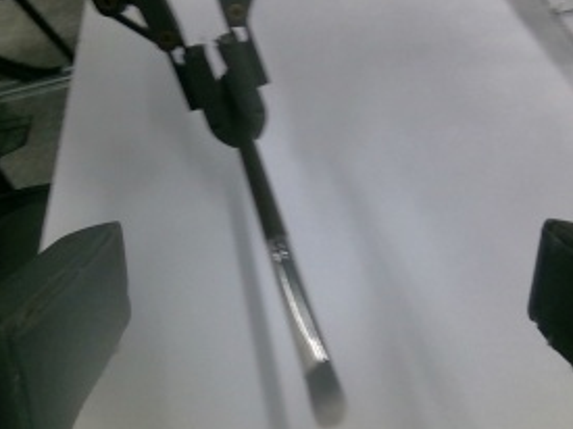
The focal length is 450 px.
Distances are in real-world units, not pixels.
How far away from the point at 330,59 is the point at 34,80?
1.398 metres

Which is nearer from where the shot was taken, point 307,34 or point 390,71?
point 390,71

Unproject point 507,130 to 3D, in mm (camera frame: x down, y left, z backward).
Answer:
(-42, -111, -226)

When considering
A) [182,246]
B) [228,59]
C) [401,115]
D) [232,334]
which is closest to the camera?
[228,59]

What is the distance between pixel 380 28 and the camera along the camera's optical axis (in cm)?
27.7

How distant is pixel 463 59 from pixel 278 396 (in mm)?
205

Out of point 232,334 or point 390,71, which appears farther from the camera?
point 390,71

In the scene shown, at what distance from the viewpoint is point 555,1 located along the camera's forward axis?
0.842 feet

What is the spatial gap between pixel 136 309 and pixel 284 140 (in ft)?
0.367

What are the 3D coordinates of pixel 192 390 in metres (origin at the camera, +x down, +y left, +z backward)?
(0.071, 0.038, -0.182)

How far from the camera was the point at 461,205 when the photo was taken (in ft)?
0.682

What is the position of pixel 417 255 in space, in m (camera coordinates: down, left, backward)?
(0.018, -0.057, -0.198)

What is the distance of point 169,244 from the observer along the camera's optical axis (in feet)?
0.718

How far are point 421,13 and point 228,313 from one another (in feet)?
0.709

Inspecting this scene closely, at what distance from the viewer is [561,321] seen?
0.084 m

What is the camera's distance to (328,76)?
10.30 inches

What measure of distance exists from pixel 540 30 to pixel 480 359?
0.645 ft

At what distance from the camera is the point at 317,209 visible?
0.712 ft

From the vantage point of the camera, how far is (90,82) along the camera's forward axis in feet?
0.949

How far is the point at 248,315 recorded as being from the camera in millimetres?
195

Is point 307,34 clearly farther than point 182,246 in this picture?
Yes

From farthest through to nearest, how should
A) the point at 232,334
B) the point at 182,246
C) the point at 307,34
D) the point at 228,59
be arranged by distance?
the point at 307,34, the point at 182,246, the point at 232,334, the point at 228,59
